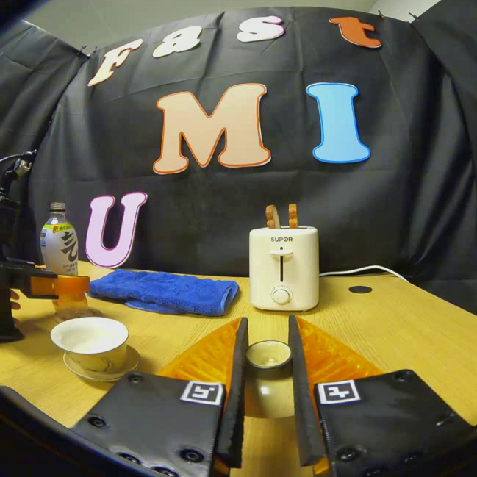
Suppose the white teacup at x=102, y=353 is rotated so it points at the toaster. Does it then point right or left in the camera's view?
Right.
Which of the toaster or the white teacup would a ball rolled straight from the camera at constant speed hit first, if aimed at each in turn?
The white teacup.
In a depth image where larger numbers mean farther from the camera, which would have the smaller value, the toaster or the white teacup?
The white teacup.
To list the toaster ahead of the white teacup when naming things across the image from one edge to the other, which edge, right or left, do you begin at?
Right.
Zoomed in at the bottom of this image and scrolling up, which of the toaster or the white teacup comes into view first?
The white teacup.
